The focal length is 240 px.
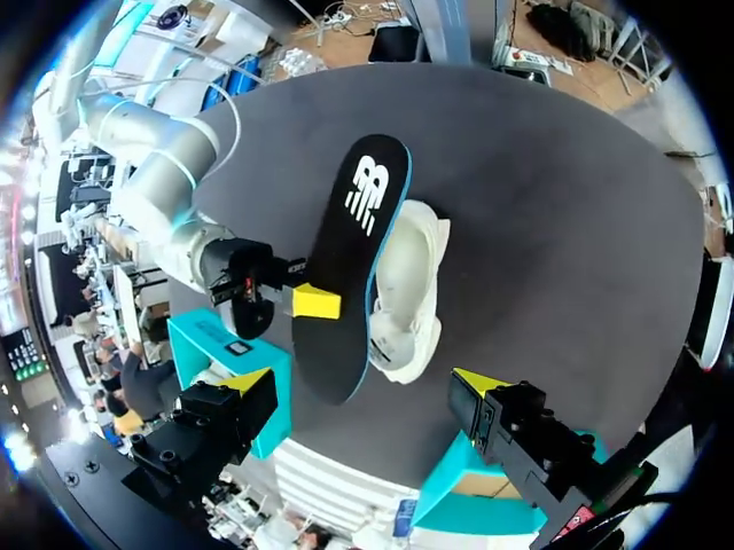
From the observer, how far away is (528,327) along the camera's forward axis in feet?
1.093

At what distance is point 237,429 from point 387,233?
151 mm

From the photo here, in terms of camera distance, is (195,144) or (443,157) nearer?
(195,144)

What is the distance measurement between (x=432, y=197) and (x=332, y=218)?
8.99 inches

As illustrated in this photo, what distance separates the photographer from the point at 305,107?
0.405 metres

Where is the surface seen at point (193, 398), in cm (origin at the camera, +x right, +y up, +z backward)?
(-5.6, -3.8, -5.8)

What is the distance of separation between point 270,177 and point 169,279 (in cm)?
64.9

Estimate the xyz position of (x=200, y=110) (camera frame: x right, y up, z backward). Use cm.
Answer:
(-152.2, 158.2, -143.2)

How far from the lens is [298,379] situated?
53.1cm

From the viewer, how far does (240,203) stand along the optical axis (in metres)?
0.508

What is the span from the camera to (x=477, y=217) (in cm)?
33.8

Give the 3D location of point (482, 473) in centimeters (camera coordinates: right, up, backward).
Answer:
(18.5, -30.4, -25.6)

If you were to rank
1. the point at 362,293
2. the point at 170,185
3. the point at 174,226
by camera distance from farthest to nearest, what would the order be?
the point at 174,226 → the point at 170,185 → the point at 362,293

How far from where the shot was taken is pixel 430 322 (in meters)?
0.326

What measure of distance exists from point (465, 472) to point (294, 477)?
9.284 ft

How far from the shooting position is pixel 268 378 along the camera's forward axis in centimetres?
9.5

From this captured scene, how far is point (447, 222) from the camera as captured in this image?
1.135ft

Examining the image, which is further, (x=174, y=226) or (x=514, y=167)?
(x=514, y=167)

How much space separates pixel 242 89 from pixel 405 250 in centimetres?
189.4

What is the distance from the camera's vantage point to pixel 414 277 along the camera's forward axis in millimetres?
313

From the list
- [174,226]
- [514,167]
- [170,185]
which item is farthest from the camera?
[514,167]

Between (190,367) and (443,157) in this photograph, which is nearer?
(443,157)

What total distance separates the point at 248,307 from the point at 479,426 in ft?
0.829
